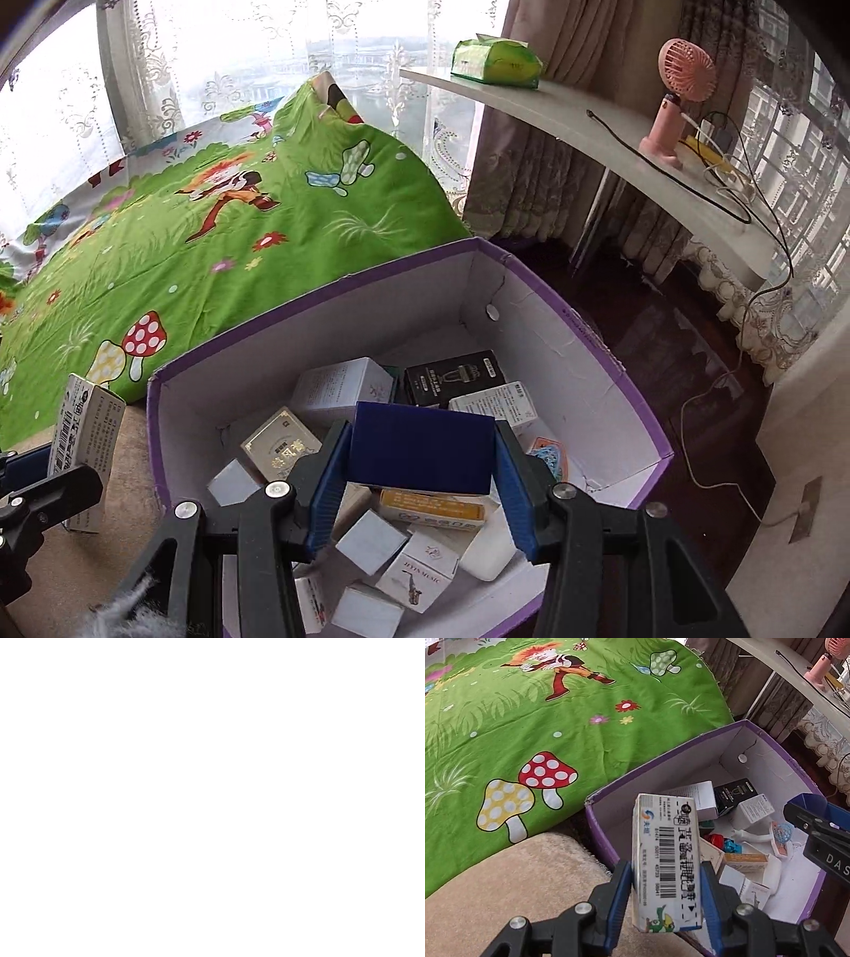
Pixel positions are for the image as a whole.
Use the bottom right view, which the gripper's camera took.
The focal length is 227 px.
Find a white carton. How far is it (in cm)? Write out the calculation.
Location: (666, 861)
Endpoints: (631, 863), (700, 862)
Size in the image = √((700 - 631)² + (863 - 862)²) = 69 px
Real size ≈ 3.5 cm
Depth = focal length × real size / size in the image = 227 × 3.5 / 69 = 11.5 cm
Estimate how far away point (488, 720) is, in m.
0.216
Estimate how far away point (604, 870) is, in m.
0.181
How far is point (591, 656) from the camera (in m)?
0.354
